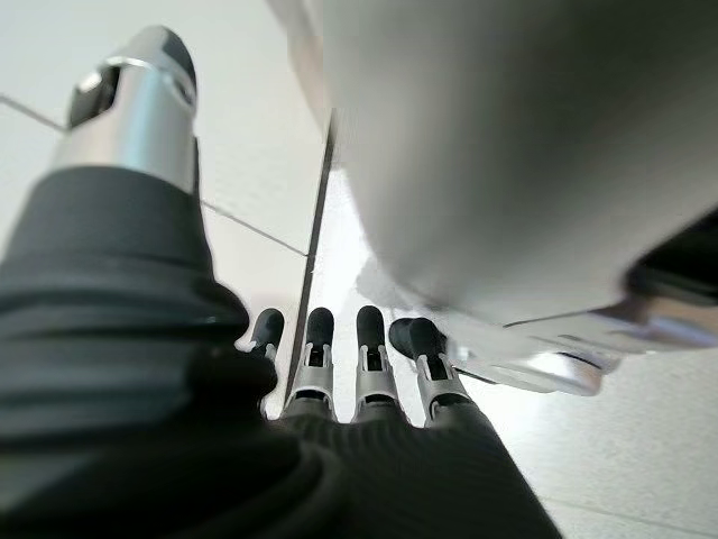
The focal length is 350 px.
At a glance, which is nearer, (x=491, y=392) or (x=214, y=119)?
(x=214, y=119)

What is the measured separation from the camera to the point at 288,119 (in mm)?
453

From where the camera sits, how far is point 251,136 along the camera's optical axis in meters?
0.38

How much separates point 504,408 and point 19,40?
0.59 m

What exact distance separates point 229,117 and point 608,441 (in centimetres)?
59.0

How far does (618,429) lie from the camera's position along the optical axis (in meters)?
0.45

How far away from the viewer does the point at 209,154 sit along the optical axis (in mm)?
322

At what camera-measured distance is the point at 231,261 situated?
36.3 centimetres

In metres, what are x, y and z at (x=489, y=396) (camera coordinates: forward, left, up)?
(0.487, -0.214, -0.199)

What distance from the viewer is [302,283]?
52.6 centimetres

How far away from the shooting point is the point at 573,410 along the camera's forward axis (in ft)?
1.53

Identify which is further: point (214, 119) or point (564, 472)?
point (564, 472)

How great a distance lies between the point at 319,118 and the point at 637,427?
0.59 metres

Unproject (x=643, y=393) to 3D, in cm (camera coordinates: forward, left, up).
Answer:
(45.2, -39.1, -17.9)

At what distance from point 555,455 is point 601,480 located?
54 millimetres

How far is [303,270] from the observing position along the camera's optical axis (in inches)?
20.76

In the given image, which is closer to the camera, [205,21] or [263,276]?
[205,21]

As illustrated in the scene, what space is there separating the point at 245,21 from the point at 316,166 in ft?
0.73

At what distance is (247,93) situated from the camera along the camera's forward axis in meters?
0.37

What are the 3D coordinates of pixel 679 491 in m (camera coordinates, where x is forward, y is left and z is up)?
(0.424, -0.414, -0.286)

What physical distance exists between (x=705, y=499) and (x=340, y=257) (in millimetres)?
537
